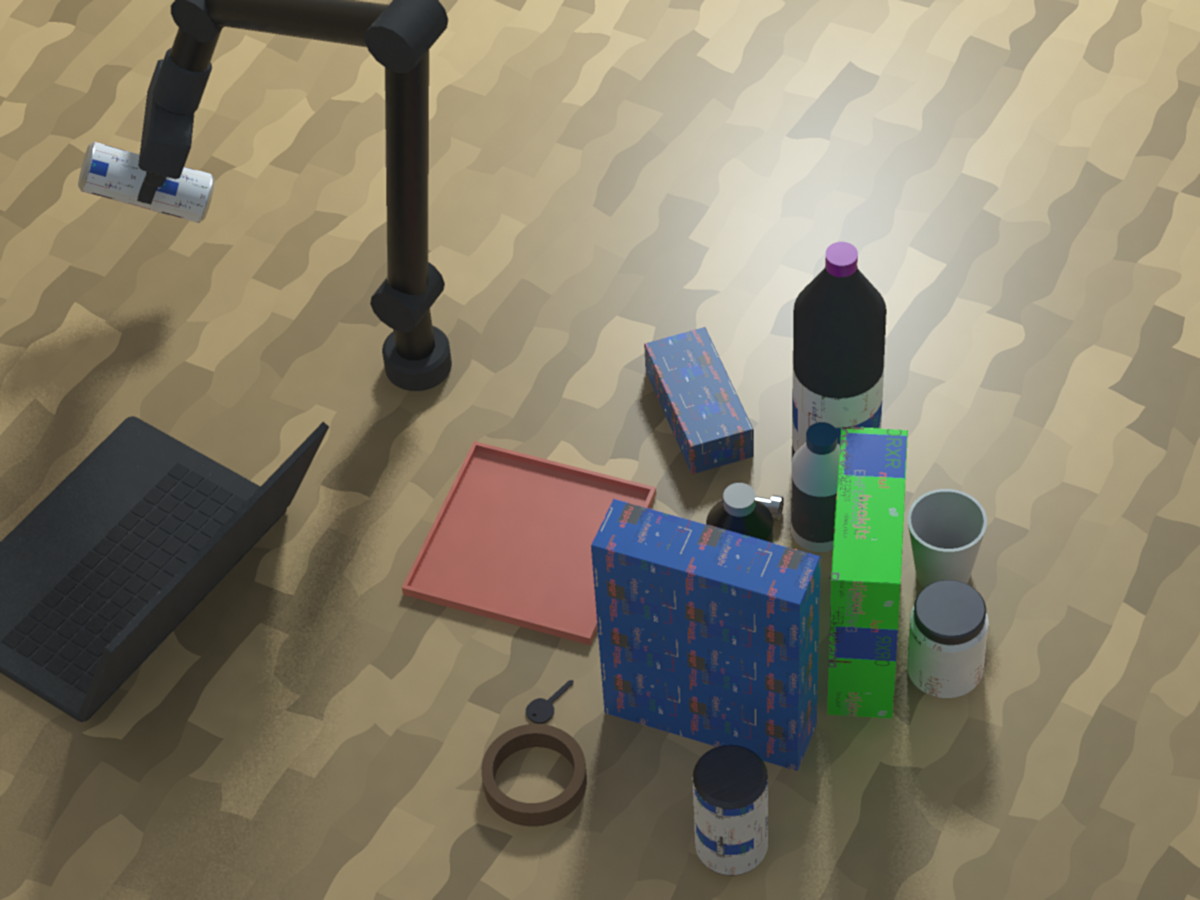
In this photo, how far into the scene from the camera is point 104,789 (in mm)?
2622

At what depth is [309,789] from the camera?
8.568ft

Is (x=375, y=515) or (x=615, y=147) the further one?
(x=615, y=147)

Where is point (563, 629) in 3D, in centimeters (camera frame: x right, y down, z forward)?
(-3.5, 17.3, 269.8)

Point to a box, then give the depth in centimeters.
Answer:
[866, 572], 247.3 centimeters

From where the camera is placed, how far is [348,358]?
2.943 meters

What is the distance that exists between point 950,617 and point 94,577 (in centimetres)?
84.0

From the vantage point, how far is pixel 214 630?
2.731m

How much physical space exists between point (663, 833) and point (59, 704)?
592 millimetres

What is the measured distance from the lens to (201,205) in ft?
9.604

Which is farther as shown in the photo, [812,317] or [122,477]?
[122,477]

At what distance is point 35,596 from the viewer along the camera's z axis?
2.752 meters

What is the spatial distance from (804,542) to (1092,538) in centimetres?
28.2

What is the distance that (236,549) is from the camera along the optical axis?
8.889 feet

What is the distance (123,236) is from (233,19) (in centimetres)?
42.2

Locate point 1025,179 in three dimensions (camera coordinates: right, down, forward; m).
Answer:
(0.464, -0.295, 3.060)

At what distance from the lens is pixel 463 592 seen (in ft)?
8.995

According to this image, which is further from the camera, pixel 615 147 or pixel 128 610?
pixel 615 147
